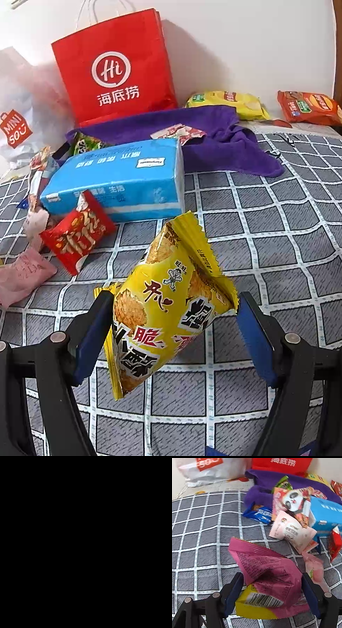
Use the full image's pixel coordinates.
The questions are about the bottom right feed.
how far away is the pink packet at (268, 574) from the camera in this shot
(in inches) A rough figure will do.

About 4 inches

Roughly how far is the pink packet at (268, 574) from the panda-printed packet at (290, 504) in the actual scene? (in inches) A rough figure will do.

About 5 inches

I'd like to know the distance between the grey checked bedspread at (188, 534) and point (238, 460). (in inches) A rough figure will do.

About 12 inches

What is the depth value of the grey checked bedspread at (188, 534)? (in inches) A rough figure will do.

About 7 inches

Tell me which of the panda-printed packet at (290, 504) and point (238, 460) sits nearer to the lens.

The panda-printed packet at (290, 504)

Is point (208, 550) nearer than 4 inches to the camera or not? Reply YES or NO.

NO

